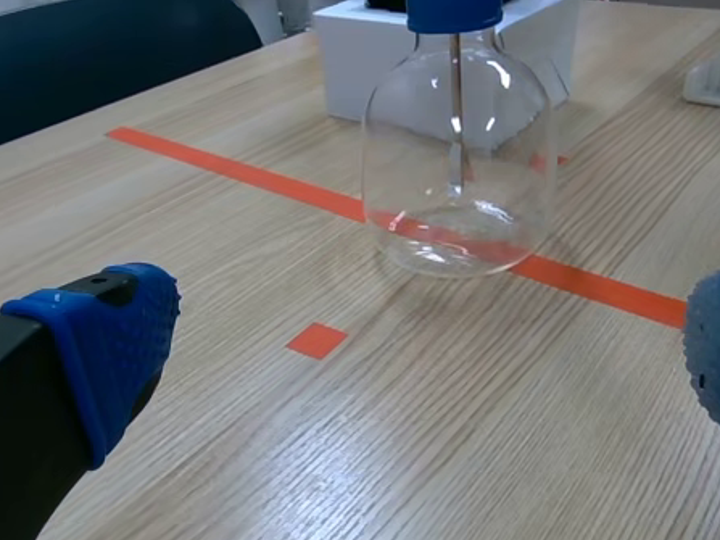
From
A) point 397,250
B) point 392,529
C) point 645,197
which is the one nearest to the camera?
point 392,529

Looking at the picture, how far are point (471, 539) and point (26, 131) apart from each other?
562 mm

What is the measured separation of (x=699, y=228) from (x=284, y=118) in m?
0.322

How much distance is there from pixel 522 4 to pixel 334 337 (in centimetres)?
29.5

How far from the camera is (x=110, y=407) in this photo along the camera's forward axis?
0.309 ft

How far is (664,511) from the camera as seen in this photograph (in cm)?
19.8

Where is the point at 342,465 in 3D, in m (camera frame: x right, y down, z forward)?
(-0.006, 0.071, 0.227)

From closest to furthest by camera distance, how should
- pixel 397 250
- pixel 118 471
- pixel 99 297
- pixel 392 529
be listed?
pixel 99 297 < pixel 392 529 < pixel 118 471 < pixel 397 250

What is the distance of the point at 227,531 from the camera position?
0.209 m

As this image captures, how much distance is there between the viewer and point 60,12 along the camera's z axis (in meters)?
0.629

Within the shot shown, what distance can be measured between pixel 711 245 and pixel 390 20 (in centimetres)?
25.3

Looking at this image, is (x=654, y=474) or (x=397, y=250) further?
(x=397, y=250)

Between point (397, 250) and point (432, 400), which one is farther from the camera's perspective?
point (397, 250)

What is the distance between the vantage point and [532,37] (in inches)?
17.08

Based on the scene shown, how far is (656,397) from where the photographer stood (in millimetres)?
238

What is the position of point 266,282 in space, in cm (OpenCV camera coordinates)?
(-4.8, 0.7, 32.8)

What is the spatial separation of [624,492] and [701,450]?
0.035 metres

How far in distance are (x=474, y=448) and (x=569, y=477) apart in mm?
34

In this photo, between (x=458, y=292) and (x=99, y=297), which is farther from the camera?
(x=458, y=292)

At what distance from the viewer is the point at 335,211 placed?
383mm

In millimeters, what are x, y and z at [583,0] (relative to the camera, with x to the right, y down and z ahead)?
(266, -319, 759)

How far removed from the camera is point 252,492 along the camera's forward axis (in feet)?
0.725

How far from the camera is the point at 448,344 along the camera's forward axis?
0.905 feet
